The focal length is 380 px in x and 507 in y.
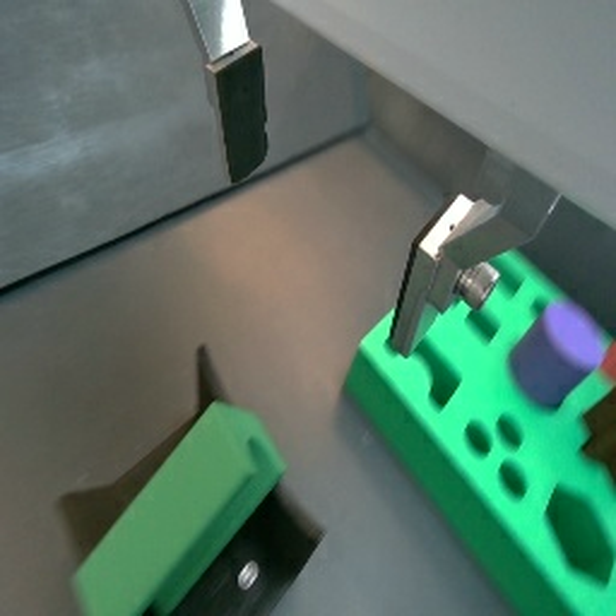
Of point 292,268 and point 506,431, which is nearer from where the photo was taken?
point 506,431

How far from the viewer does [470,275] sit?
0.366 feet

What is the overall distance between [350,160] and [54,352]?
0.41m

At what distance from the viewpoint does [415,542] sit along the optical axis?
0.29 meters

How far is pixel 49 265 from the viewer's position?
13.25 inches

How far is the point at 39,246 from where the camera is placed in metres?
0.33

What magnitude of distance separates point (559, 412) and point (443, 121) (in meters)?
0.33

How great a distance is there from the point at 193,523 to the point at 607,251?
19.61 inches

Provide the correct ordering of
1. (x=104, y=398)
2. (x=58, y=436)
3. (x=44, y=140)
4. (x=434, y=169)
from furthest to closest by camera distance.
(x=434, y=169)
(x=44, y=140)
(x=104, y=398)
(x=58, y=436)

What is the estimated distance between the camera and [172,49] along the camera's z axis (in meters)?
0.41

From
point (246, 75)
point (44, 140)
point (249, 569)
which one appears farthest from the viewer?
point (44, 140)

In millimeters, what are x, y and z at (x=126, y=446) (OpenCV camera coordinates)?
(-133, 79, 283)

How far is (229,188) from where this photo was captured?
1.468ft

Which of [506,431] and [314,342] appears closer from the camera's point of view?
[506,431]

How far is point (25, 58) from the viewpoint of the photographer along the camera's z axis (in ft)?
1.07

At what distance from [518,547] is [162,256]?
358mm

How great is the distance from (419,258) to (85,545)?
0.22m

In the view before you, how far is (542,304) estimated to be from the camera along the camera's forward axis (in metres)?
0.40

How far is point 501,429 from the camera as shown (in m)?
0.32

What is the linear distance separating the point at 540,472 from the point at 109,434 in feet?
1.09

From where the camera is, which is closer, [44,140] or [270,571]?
[270,571]

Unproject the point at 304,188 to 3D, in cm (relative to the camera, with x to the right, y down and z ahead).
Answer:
(0.4, -11.5, 48.3)

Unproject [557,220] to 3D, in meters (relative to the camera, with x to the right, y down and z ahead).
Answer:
(0.316, -0.081, 0.459)
